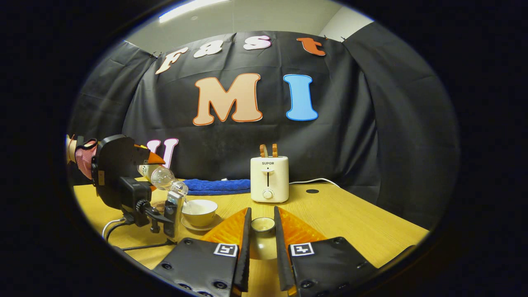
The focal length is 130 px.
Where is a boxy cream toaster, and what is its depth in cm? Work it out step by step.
Pixel: (269, 179)
Edge pixels: (250, 173), (288, 173)
Size in pixels = 288 − 250 = 38 px
Actual size ≈ 12.8 cm
Depth = focal length × actual size ÷ size in pixels = 130 × 12.8 ÷ 38 = 43.8 cm
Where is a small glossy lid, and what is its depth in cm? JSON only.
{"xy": [262, 224], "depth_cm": 11.8}
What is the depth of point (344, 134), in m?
0.586
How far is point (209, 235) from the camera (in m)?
0.078
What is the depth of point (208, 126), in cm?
68.3
